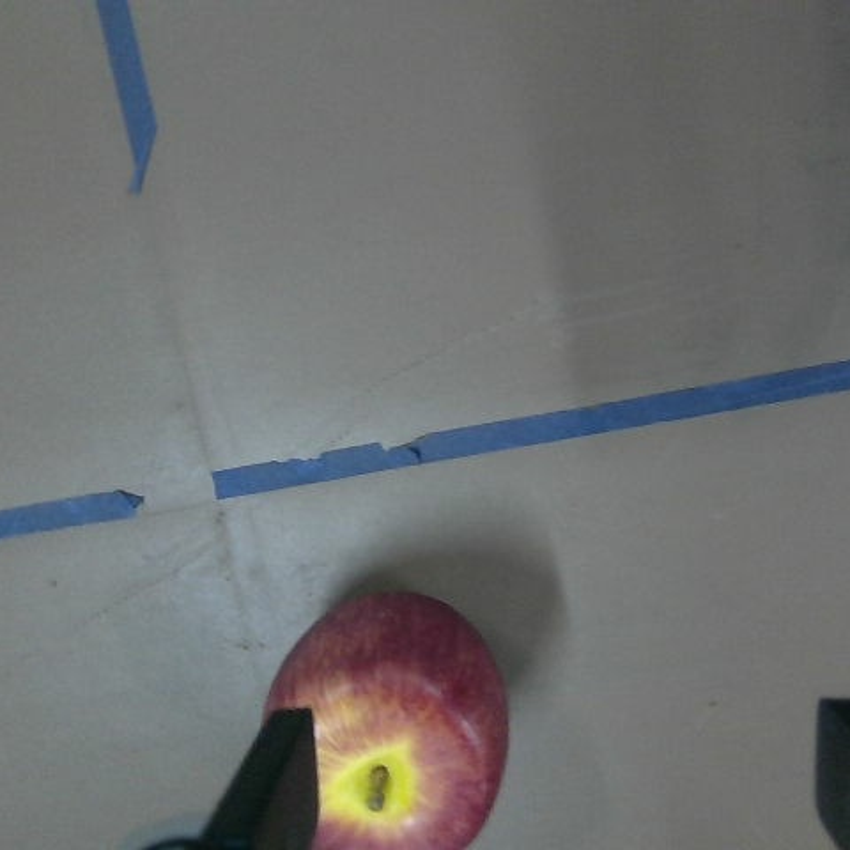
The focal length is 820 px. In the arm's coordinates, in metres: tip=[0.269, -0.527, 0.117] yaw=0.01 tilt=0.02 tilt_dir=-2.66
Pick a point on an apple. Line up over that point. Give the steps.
Apple: pixel (395, 673)
Spot straight below the gripper: (542, 549)
Error right in the picture ≈ -0.043 m
Error up in the picture ≈ -0.020 m
Picture right, in the arm's axes = (cos(yaw), sin(yaw)) = (cos(0.01), sin(0.01)) = (1.000, 0.010)
Picture up, in the arm's axes = (-sin(yaw), cos(yaw)) = (-0.010, 1.000)
Move = error right · picture right + error up · picture up = -0.043 · (1.000, 0.010) + (-0.020) · (-0.010, 1.000) = (-0.043, -0.020) m
Goal = tip + move = (0.269, -0.527) + (-0.043, -0.020) = (0.226, -0.547) m
Length of the move = √((-0.043)² + (-0.020)²) = 0.047 m
Lined up before moving (within 0.02 m)? 0.047 ≥ 0.02, so no
